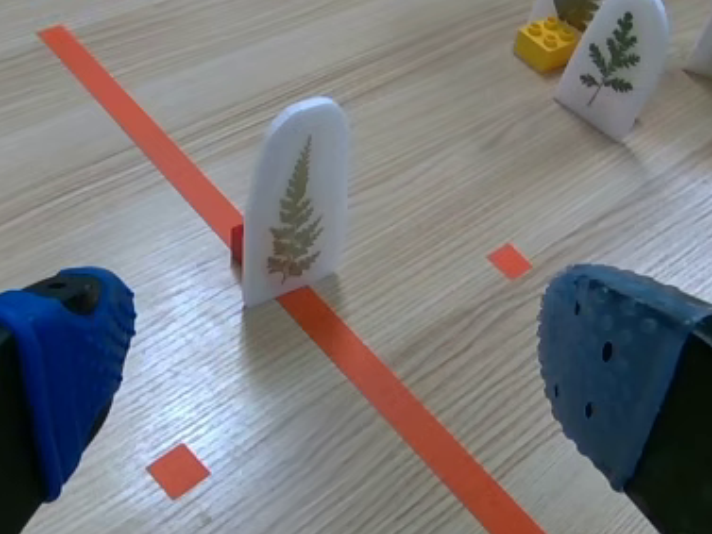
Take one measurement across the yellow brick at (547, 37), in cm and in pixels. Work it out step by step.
True span ≈ 4.1 cm
Opposite edges: (532, 68), (557, 19)
Span in pixels = sqrt((557 - 532)^2 + (68 - 19)^2) = 55 px
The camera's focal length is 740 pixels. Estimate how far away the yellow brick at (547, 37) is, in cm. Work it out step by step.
Distance = focal length * true span / span in pixels = 740 * 4.1 / 55 = 55.2 cm
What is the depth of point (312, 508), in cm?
31.6
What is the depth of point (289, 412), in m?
0.345
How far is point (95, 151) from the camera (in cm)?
44.6
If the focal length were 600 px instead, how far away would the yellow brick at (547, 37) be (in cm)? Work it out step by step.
Distance = focal length * true span / span in pixels = 600 * 4.1 / 55 = 44.7 cm
